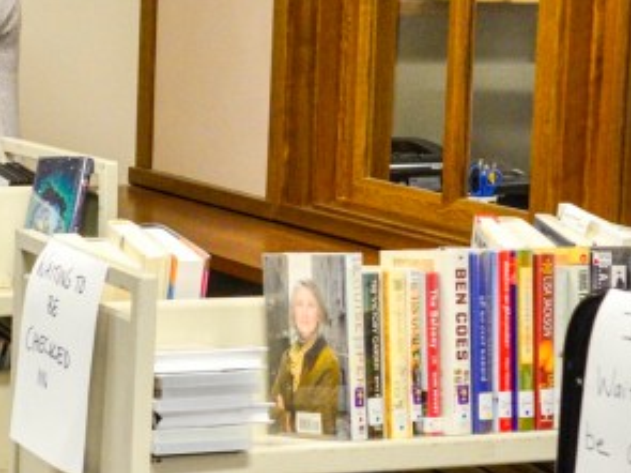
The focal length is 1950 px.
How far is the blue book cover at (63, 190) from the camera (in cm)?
323.4
